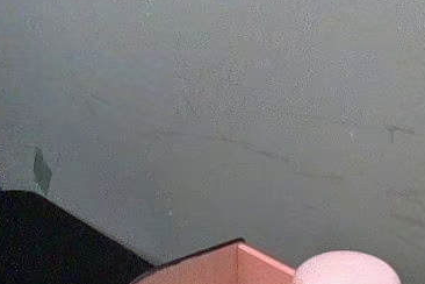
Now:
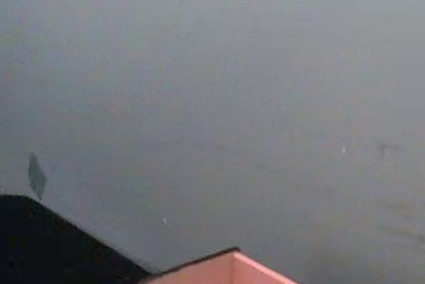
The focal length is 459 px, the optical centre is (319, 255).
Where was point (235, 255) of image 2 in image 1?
[239, 246]
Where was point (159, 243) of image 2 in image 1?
[164, 237]
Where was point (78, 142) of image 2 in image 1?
[81, 135]
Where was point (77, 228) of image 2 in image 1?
[82, 223]
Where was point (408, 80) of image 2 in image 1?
[419, 58]
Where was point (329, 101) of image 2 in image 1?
[336, 84]
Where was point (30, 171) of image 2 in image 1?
[36, 166]
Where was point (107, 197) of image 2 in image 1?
[111, 190]
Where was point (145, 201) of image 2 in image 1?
[149, 194]
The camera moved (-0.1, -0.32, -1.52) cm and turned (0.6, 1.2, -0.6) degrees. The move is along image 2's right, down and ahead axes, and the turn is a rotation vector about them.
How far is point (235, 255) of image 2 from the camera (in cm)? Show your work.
Match in image 1: (239, 246)
Lens distortion: small
With the camera's turn undone = (239, 246) rotated by (-0.6, -1.2, 0.6) degrees = (229, 250)
Parallax in x = 229 − 235 = -6 px, too small to triangulate
Depth ≈ 33.8 cm
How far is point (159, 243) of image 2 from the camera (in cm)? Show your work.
Match in image 1: (164, 237)
Lens distortion: small
With the camera's turn undone = (164, 237) rotated by (-0.6, -1.2, 0.6) degrees = (153, 240)
Parallax in x = 153 − 159 = -6 px, too small to triangulate
Depth ≈ 55.1 cm
